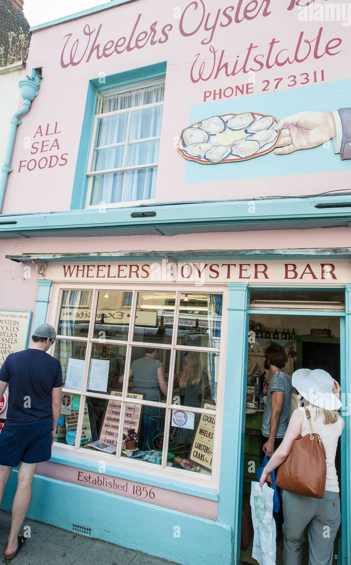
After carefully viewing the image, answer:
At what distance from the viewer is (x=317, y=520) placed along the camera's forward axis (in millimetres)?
2743

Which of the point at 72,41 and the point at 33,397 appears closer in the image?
the point at 33,397

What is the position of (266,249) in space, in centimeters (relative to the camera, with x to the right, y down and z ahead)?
(94, -34, 366)

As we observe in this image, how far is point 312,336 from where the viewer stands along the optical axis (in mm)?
6594

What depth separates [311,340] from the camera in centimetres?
656

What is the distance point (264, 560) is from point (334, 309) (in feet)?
7.65

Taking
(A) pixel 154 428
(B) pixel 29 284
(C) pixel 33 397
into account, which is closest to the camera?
(C) pixel 33 397

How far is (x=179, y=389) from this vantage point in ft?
13.0

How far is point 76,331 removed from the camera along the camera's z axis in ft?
15.4

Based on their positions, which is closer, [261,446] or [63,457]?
[63,457]

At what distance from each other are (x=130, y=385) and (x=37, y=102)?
15.1 ft

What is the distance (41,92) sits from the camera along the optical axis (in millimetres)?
5681

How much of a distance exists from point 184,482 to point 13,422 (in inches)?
72.9

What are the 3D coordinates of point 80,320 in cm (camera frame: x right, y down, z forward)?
(-127, 51, 470)

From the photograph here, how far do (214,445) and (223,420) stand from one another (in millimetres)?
314

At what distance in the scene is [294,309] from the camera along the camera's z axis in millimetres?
3634

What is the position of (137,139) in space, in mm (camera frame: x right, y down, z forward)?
(-533, -2020, 5078)

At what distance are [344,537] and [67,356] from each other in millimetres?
3625

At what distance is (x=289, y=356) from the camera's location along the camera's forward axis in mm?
6825

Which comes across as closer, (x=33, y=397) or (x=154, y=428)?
(x=33, y=397)

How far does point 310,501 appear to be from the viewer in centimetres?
274

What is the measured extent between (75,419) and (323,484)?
3.10 m

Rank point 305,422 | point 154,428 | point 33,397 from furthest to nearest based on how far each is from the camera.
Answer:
point 154,428 > point 33,397 > point 305,422
